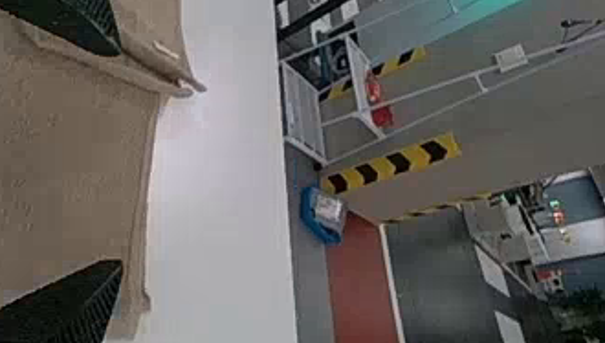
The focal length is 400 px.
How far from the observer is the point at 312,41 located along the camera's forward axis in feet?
9.653

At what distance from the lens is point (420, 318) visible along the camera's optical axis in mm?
3213

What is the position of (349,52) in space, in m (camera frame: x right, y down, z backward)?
(0.251, -0.647, -2.148)

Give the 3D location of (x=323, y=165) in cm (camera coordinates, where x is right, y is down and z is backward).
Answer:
(12.4, -3.6, -242.0)

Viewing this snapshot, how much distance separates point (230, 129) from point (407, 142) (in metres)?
1.839

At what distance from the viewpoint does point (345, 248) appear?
2.455 m

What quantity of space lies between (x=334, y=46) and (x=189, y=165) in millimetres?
2577

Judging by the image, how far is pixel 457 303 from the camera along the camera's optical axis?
170.29 inches

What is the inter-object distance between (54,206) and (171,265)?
0.109 metres

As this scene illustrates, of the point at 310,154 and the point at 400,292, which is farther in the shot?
the point at 400,292

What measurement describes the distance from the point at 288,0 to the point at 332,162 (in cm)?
136.4

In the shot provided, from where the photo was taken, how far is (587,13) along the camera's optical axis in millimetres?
1881

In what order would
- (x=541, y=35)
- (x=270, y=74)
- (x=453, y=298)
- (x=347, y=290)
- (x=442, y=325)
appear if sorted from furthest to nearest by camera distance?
(x=453, y=298), (x=442, y=325), (x=347, y=290), (x=541, y=35), (x=270, y=74)

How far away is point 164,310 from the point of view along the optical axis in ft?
0.981

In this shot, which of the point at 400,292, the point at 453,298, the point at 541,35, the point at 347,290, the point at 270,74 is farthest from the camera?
the point at 453,298

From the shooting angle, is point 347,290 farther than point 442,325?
No

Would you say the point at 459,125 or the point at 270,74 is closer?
the point at 270,74

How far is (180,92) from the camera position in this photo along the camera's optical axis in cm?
37.3

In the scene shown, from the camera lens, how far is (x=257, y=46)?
564 millimetres

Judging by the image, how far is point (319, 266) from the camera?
2128mm

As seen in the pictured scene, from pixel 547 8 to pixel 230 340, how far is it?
229.7 cm

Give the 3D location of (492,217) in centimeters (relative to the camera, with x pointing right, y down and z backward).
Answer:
(281.7, 67.6, -609.7)

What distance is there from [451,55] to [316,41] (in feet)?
3.623
